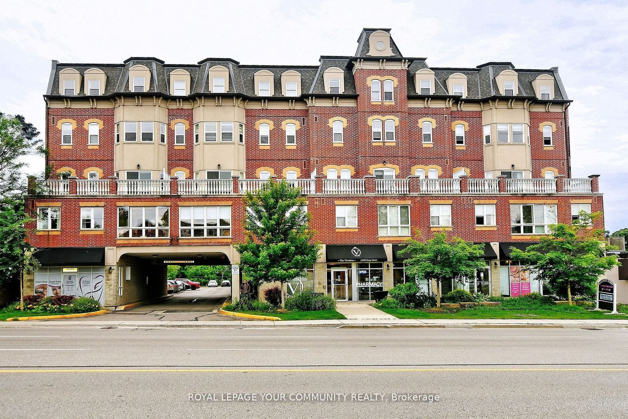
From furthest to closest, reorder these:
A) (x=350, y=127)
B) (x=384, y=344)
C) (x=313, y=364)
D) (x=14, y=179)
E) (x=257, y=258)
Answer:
(x=350, y=127)
(x=14, y=179)
(x=257, y=258)
(x=384, y=344)
(x=313, y=364)

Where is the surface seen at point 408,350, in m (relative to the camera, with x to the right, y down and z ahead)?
(2.61, 3.88, 13.42)

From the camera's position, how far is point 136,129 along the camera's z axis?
34.6 meters

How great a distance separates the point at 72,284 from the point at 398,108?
24815 mm

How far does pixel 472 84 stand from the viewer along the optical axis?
38.5 m

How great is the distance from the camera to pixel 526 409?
770cm

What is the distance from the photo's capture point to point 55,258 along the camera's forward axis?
94.8 feet

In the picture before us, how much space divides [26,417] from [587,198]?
113ft

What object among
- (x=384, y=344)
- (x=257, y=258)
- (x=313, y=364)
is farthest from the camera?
(x=257, y=258)

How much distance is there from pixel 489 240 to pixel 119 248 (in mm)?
23566

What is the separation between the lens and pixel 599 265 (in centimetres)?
2527

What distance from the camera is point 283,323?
21.1 m

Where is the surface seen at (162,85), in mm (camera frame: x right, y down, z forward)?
(-11113, -9057, 35625)

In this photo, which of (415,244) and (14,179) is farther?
(14,179)

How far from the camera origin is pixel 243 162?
35.7m

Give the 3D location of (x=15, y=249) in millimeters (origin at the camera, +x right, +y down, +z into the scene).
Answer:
(-15660, 2103, 25547)

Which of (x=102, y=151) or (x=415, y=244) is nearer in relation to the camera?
(x=415, y=244)

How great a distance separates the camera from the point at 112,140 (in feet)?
116

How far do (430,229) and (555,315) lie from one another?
998cm

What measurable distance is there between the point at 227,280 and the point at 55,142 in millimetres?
40528

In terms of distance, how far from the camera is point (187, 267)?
246 ft

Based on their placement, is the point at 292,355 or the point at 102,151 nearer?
the point at 292,355

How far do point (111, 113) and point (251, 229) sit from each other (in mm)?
17263
